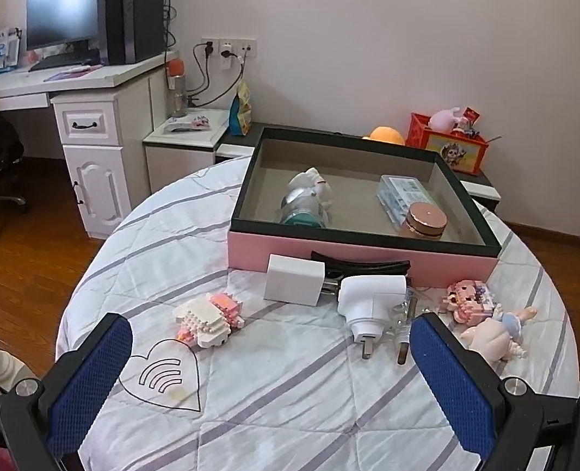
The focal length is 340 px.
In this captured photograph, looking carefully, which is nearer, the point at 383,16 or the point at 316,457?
the point at 316,457

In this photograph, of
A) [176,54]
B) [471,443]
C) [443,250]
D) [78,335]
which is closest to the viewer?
[471,443]

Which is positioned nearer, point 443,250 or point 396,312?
point 396,312

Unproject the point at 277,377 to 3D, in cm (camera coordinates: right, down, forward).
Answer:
(-0.8, 10.8, 23.8)

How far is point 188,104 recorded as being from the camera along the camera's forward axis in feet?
4.729

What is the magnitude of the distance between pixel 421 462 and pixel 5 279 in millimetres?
1570

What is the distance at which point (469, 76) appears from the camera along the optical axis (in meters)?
1.256

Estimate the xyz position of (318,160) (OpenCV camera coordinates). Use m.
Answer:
(0.043, -0.113, 0.498)

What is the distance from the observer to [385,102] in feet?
4.540

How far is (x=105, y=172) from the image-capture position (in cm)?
110.6

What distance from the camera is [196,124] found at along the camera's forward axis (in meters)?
1.225

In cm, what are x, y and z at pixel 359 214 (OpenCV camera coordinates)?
(8.8, -2.7, 41.7)

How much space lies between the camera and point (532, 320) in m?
0.296

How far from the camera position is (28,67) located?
121.9 cm

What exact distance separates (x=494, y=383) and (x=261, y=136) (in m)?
0.433

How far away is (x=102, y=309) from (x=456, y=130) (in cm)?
147.6

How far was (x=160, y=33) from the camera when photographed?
1.152 m

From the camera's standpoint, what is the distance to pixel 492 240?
319 mm

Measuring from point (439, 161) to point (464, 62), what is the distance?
3.749ft

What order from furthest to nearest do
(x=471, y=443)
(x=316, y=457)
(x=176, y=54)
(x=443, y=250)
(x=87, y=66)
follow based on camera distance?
(x=176, y=54)
(x=87, y=66)
(x=443, y=250)
(x=316, y=457)
(x=471, y=443)

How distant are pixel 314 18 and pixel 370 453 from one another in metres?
1.447

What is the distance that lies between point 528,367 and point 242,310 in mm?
286

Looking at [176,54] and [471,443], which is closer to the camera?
[471,443]
